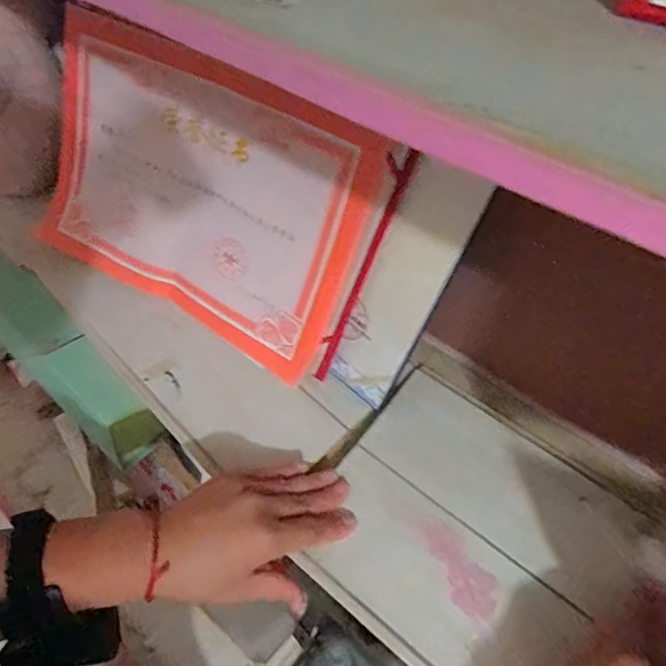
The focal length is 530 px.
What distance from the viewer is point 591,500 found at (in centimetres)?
44.6

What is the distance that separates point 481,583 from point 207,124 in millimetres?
415

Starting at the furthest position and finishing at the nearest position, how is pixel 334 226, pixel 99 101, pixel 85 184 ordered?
1. pixel 85 184
2. pixel 99 101
3. pixel 334 226

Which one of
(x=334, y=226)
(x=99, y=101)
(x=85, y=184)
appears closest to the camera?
(x=334, y=226)

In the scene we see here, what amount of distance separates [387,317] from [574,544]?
8.53 inches

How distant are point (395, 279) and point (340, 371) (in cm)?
10.0

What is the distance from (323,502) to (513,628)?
0.489ft

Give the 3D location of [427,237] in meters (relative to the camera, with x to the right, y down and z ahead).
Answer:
(0.071, -0.073, 0.406)

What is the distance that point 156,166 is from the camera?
18.92 inches

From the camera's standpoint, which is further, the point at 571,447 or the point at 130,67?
the point at 571,447

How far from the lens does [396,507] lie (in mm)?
428

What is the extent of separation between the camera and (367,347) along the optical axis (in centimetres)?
46.4

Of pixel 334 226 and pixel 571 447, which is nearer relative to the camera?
pixel 334 226

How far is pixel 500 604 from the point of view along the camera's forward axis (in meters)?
0.394

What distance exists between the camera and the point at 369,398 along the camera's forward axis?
0.470 meters

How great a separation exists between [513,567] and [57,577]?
0.309 m

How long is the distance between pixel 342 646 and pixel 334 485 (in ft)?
0.677

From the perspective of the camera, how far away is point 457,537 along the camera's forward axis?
1.379 ft

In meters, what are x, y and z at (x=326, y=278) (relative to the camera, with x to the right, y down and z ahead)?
(-0.006, -0.046, 0.439)

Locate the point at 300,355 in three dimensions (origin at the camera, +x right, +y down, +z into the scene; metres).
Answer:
(-0.029, 0.019, 0.475)

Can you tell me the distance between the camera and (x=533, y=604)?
0.394 meters

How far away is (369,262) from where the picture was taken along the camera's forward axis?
42.0 centimetres

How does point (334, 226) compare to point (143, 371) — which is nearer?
point (334, 226)
